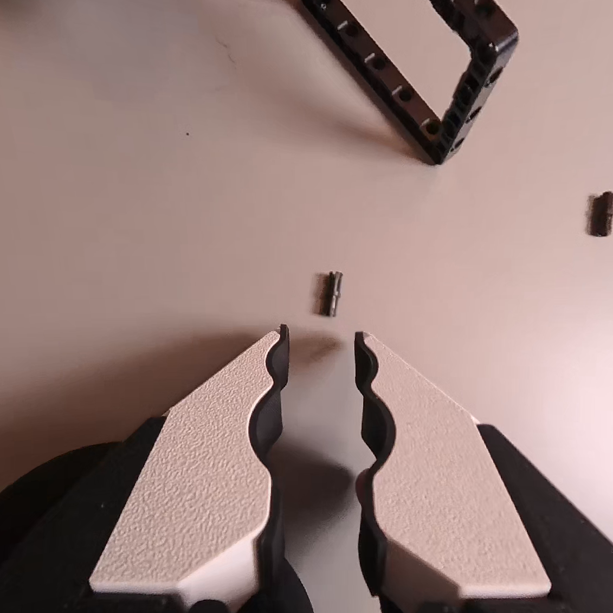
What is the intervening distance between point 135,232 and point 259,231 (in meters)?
0.047

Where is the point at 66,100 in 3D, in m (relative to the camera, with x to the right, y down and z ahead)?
(-0.091, -0.075, 0.186)

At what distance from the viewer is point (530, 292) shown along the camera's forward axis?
0.164 meters

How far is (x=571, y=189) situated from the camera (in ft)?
0.569

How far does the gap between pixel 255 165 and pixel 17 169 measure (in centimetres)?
8.9

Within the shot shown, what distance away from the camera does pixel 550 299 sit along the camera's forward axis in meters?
0.164

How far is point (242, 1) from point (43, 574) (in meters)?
0.205

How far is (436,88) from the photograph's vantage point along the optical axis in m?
0.184

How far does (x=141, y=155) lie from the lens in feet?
0.591

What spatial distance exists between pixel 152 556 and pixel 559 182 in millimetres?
185

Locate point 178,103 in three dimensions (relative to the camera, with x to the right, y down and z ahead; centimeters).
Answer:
(-4.9, -7.4, 18.4)

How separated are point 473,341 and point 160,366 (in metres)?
0.117

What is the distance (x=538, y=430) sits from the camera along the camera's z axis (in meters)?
0.152

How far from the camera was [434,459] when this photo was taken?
80 millimetres

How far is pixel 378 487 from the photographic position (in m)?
0.074

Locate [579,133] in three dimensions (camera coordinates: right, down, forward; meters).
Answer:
(0.106, -0.065, 0.179)

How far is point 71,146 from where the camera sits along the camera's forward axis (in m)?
0.181
